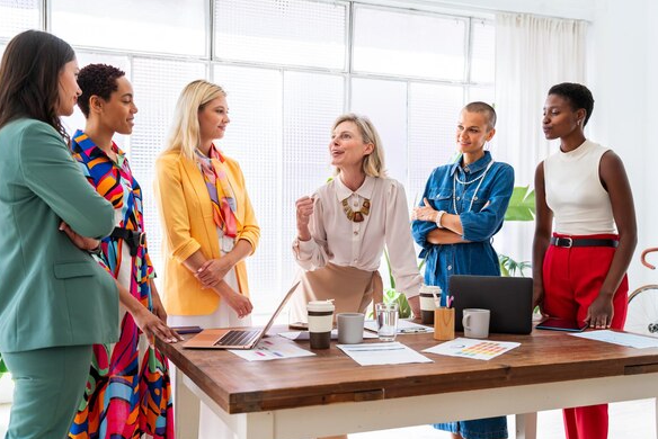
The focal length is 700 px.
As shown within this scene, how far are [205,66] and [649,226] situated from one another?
12.8 feet

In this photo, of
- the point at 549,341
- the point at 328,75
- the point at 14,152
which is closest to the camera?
the point at 14,152

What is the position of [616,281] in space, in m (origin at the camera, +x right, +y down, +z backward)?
(1.07, 0.23, -2.58)

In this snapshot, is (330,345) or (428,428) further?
(428,428)

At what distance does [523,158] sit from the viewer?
18.9 feet

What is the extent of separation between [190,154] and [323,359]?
125cm

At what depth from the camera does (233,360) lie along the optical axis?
180cm

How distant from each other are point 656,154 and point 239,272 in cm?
435

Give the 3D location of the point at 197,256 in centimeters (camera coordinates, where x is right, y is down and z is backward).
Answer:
(-51, 14, -271)

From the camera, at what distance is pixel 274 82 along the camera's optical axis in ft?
17.2

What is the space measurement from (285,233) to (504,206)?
261cm

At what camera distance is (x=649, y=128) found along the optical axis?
19.4 feet

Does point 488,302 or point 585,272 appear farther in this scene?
point 585,272

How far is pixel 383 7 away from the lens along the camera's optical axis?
18.3 ft

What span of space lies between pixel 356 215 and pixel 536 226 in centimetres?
82

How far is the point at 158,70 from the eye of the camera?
16.0 ft

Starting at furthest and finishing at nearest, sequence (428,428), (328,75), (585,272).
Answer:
(328,75) > (428,428) > (585,272)

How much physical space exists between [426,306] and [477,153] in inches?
35.6

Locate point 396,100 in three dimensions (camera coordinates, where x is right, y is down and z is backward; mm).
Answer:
(549, -974, -5697)

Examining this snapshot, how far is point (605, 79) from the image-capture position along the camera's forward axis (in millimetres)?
5934

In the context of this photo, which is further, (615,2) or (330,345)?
(615,2)

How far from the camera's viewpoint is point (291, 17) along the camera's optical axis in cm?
525

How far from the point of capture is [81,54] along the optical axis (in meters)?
4.65
